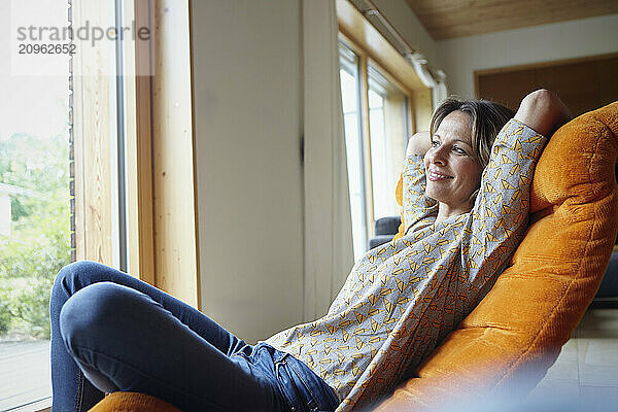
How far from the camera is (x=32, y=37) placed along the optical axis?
198 centimetres

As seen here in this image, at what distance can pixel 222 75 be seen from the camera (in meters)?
2.60

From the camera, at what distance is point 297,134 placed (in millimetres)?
3248

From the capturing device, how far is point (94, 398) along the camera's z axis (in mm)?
1186

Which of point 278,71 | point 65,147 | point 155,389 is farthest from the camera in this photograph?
point 278,71

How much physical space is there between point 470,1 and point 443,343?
4937 mm

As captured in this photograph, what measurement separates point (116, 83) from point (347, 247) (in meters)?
1.68

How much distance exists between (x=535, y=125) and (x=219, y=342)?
85cm

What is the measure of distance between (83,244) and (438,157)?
1294 mm

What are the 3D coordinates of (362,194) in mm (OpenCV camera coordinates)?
(451, -101, 5195)

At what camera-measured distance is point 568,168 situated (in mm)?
1233

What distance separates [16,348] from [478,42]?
5890 millimetres

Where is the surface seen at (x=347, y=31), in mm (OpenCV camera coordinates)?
(298, -1345, 4711)

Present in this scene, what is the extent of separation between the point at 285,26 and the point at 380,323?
2.22 m

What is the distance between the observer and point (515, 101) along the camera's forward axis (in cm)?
643

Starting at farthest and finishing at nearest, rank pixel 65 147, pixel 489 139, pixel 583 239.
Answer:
pixel 65 147, pixel 489 139, pixel 583 239

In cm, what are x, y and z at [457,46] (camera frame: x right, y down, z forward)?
(163, -174, 668)

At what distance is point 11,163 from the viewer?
1.87 m

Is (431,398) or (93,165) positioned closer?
(431,398)

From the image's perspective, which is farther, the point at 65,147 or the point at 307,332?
the point at 65,147

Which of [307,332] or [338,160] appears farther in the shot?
[338,160]

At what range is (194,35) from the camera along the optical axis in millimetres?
2404

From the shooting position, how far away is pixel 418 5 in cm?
566
